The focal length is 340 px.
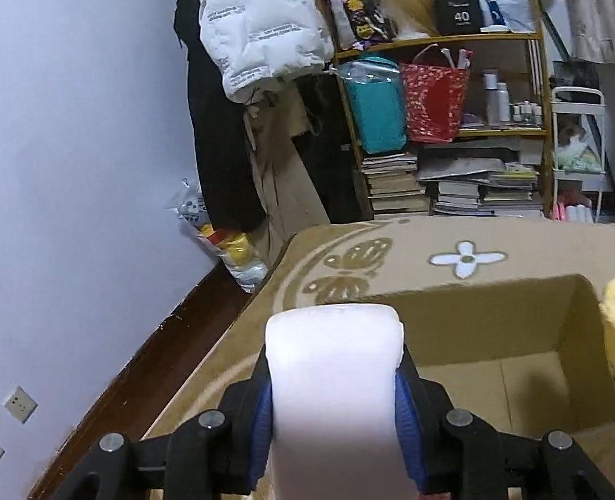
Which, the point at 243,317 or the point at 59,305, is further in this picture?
the point at 59,305

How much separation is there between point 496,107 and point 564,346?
1.01 meters

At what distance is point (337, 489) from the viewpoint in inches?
3.65

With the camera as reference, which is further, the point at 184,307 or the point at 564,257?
the point at 184,307

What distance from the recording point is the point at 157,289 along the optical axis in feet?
3.82

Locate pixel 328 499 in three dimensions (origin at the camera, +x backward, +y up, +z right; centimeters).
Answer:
(-9.3, -8.4, 0.5)

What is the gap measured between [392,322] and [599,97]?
45.81 inches

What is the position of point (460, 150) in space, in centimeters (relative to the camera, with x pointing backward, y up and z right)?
(-113.2, 37.1, 55.2)

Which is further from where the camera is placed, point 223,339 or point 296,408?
point 223,339

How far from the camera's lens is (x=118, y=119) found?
38.13 inches

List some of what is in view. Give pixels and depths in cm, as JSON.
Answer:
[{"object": "open cardboard box", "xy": [484, 320], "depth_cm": 27.9}, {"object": "soft white roll", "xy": [337, 409], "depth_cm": 9.2}, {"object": "cluttered shelf", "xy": [451, 86], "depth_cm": 87.3}, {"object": "patterned beige carpet", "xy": [506, 247], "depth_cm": 46.4}]

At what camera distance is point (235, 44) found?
0.74 m

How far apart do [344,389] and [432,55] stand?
1.08 metres

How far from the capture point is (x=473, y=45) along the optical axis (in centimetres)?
97.1

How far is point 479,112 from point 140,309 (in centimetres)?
139.7

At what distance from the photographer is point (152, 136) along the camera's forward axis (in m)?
1.09

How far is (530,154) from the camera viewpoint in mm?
991

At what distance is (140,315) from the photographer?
1099 mm
